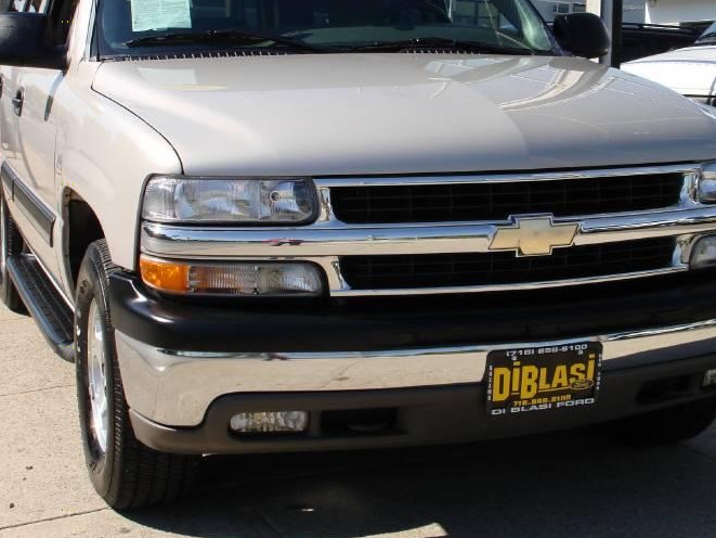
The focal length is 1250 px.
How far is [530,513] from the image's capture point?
3.93 meters

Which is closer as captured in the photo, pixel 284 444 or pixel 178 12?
pixel 284 444

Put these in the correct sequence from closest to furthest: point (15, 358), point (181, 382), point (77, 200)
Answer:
point (181, 382)
point (77, 200)
point (15, 358)

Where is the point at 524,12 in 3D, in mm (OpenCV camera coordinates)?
(691, -1061, 5130)

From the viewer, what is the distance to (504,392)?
334 centimetres

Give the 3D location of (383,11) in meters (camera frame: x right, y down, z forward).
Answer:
(0.10, -0.98, 4.73)

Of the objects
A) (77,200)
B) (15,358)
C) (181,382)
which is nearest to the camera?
(181,382)

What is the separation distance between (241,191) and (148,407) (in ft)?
2.04

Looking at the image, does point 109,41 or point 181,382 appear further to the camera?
point 109,41

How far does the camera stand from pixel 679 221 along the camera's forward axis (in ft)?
11.8

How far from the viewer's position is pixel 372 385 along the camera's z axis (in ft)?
10.7

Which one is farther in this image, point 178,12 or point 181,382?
point 178,12

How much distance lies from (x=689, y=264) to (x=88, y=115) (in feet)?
6.30

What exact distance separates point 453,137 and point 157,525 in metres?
1.50

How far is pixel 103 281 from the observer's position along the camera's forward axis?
360 cm

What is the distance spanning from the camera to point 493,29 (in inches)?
193

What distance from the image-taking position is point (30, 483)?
13.9ft

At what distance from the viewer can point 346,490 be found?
13.5 feet

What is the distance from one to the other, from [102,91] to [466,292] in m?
1.42

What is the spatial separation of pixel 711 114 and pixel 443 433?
1435 millimetres

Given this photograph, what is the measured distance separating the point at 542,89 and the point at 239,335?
54.8 inches

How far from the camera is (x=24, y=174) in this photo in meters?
5.56

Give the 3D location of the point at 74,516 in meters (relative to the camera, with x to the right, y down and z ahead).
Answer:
(-0.88, 0.76, 3.93)
